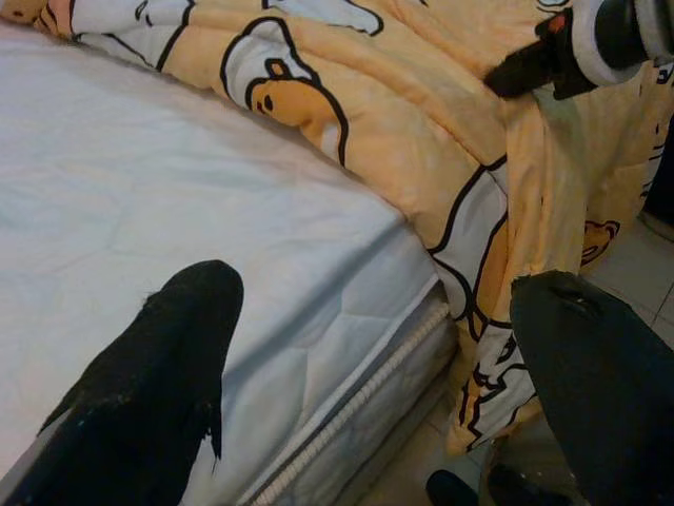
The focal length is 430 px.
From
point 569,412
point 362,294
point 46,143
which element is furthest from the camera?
point 46,143

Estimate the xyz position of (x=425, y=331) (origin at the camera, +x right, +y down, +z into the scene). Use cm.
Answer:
(7.5, 6.6, 37.9)

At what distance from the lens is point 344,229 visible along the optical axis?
0.304 m

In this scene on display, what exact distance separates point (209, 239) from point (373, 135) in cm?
14.1

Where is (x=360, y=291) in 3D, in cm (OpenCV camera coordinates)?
(1.4, 2.5, 30.8)

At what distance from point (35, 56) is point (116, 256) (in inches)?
11.46

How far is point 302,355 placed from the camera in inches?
11.21

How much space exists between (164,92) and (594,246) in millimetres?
678

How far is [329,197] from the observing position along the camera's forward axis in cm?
32.2

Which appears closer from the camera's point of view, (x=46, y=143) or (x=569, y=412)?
(x=569, y=412)

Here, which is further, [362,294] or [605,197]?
[605,197]

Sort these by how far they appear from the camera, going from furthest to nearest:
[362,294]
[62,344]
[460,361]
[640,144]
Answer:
[640,144], [460,361], [362,294], [62,344]

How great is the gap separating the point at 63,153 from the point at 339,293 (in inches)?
9.72

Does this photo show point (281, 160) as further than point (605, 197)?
No

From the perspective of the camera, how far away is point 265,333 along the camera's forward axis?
26.6cm

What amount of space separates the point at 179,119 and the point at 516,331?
13.85 inches

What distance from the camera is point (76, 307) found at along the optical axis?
257mm

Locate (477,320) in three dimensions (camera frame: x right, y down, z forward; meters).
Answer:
(0.125, 0.059, 0.393)

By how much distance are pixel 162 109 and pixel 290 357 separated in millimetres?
250

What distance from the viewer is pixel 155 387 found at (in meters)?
0.062

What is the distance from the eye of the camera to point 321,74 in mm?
336

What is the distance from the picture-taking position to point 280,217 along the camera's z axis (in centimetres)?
31.2

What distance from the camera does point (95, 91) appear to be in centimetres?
38.8
